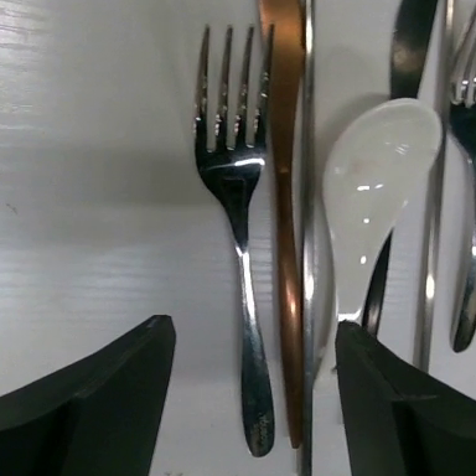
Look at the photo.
**Question:** Loading items starting from the right side of the image, is the fork at x=229, y=167 loaded before or after the white ceramic spoon at x=382, y=159?
**Answer:** after

**Question:** After rotating the picture half a turn, is the white ceramic spoon at x=382, y=159 on the left or right of the fork at x=229, y=167?
**Answer:** left

